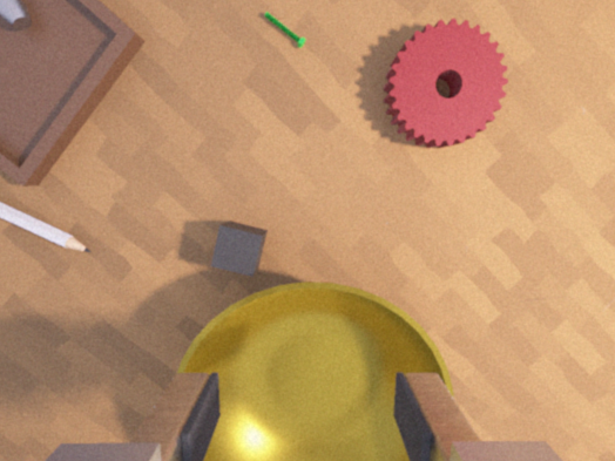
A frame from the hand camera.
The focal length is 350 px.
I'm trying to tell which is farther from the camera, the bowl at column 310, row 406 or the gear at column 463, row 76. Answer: the bowl
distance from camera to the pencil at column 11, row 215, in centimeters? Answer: about 19.7 centimeters
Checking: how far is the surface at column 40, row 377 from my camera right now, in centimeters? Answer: about 21.8 centimeters
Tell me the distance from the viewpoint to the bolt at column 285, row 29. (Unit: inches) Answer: about 7.3 inches
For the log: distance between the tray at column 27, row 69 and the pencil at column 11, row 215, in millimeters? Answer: about 77 millimeters
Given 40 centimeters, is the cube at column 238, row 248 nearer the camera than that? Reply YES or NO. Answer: YES
